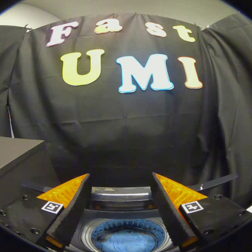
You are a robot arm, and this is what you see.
the point at (148, 46) distance from viewpoint (centimeters): 71.1
the point at (21, 130) distance to camera (centimeters): 72.2
the point at (227, 113)/the point at (33, 123) farther from lens: point at (33, 123)
the point at (54, 152) depth from viewpoint (centimeters): 81.8
